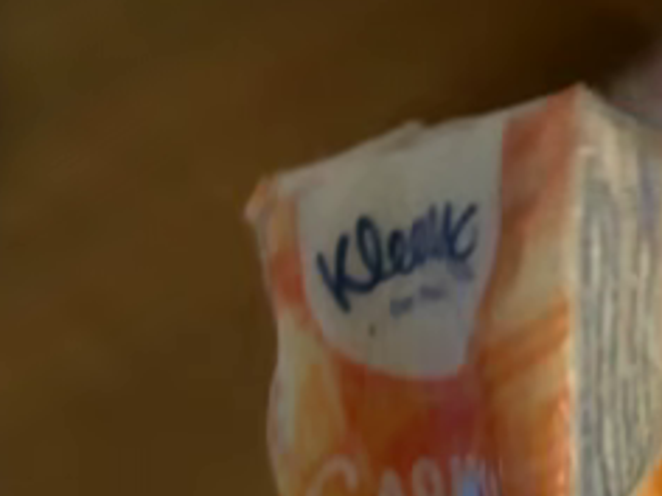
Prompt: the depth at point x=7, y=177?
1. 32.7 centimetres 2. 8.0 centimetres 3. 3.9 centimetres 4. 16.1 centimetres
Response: 1. 32.7 centimetres

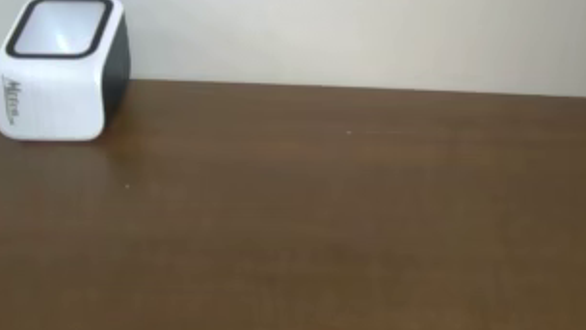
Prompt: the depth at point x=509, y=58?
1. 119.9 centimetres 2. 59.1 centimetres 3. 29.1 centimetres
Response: 2. 59.1 centimetres

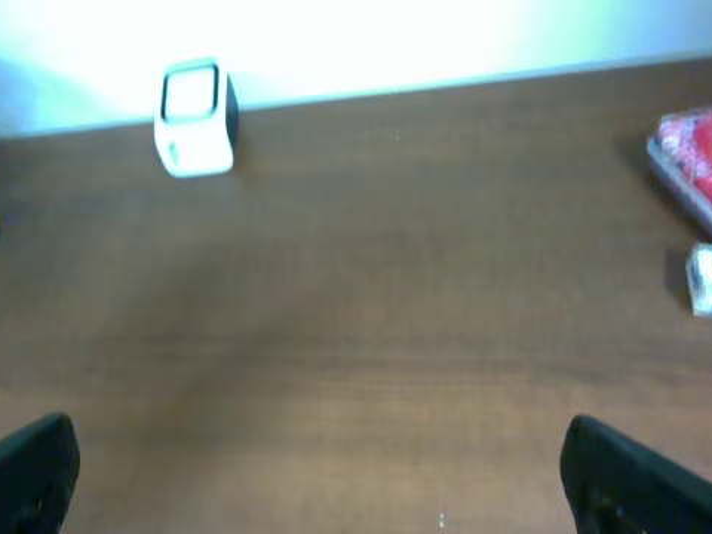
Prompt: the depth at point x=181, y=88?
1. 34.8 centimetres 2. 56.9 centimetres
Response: 2. 56.9 centimetres

